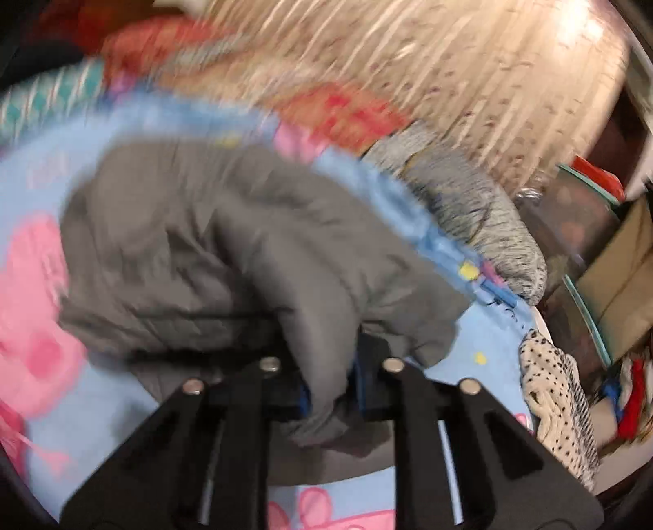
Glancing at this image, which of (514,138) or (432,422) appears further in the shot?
(514,138)

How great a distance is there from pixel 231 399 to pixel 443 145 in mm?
784

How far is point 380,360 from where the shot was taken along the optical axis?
8.7cm

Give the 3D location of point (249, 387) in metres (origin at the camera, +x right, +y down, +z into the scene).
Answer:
(-0.025, 0.041, 0.068)

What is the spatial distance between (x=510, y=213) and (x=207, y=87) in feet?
2.814

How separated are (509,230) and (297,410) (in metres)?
0.663

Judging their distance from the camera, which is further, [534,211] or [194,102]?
[534,211]

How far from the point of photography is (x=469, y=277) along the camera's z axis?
1.535ft

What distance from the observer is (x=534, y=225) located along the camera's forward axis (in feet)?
2.831

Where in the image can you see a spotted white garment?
(559, 404)

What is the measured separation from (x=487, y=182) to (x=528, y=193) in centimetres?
79.4

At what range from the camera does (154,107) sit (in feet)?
1.387

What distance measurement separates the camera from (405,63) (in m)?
0.869

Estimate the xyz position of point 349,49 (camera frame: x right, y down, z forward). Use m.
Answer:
(0.093, -0.963, 0.866)

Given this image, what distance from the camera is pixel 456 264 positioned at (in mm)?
481

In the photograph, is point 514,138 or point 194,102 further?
point 514,138

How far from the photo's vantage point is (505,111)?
2.818 feet

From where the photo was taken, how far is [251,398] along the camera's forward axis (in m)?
0.064
